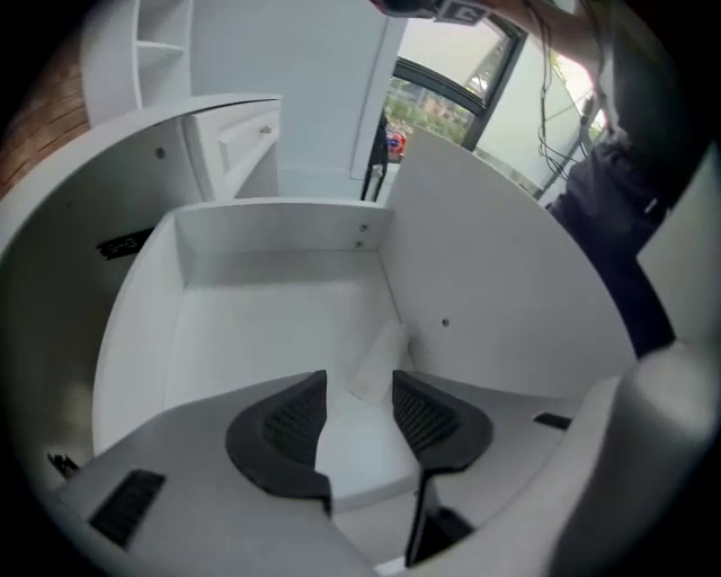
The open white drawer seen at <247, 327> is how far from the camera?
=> 16.3 cm.
